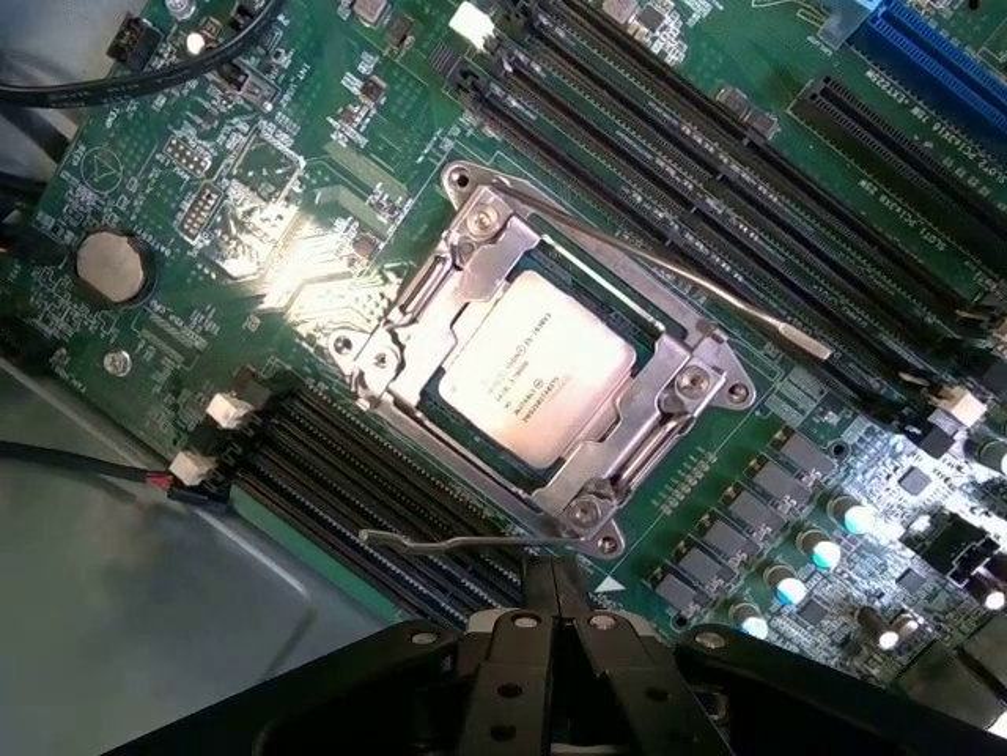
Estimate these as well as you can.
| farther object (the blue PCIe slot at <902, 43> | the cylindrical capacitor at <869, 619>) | The cylindrical capacitor. |
